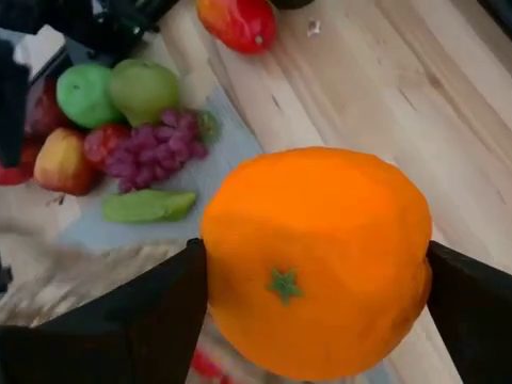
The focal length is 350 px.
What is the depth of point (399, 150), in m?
0.320
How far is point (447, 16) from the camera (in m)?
0.314
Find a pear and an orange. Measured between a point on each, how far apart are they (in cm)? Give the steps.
Pear: pixel (145, 90), depth: about 38.3 cm
Orange: pixel (313, 259), depth: about 8.6 cm
Gap in the image plane: about 20.9 cm
Depth gap = 38.3 - 8.6 = 29.7 cm
Distance = sqrt(gap in the image plane^2 + depth gap^2) = sqrt(20.9^2 + 29.7^2) = 36.3 cm
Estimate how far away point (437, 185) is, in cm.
30.4
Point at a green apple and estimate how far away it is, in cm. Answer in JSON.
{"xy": [88, 94], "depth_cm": 41.2}
